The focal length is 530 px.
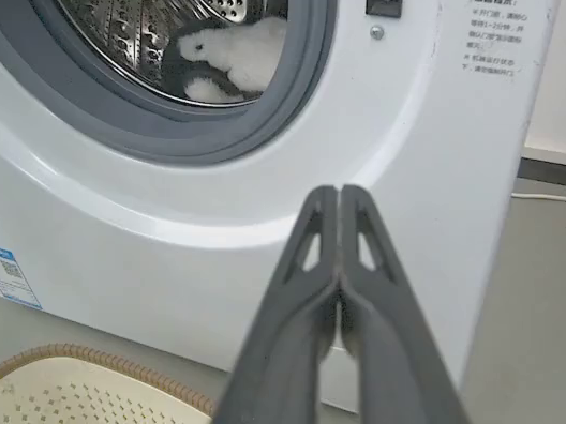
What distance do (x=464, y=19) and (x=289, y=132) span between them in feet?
0.539

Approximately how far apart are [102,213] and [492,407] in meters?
0.487

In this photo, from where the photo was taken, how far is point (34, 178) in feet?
1.785

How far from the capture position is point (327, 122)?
0.383 m

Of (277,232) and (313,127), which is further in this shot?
(277,232)

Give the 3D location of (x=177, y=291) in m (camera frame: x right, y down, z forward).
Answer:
(-0.109, 0.082, 0.567)

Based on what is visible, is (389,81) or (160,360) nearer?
(389,81)

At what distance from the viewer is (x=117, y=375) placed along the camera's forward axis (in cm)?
51.8

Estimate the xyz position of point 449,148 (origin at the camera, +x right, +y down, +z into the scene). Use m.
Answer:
(0.108, -0.041, 0.331)

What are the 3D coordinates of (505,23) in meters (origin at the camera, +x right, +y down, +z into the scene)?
(0.121, -0.103, 0.270)

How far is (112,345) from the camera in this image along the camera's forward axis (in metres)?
0.704

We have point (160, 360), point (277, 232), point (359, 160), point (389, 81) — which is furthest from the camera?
point (160, 360)

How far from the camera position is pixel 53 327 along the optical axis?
0.745 meters

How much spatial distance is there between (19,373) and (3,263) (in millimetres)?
204

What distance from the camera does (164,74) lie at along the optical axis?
0.581 m

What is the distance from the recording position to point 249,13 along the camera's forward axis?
77.0 centimetres

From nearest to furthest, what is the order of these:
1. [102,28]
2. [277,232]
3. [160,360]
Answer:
[277,232] < [102,28] < [160,360]

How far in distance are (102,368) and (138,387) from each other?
0.134 ft

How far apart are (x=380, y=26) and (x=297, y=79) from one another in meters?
0.073

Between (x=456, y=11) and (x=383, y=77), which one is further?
(x=383, y=77)

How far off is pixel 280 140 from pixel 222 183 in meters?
0.080

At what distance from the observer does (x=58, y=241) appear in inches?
23.56

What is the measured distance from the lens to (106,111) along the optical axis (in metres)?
0.497
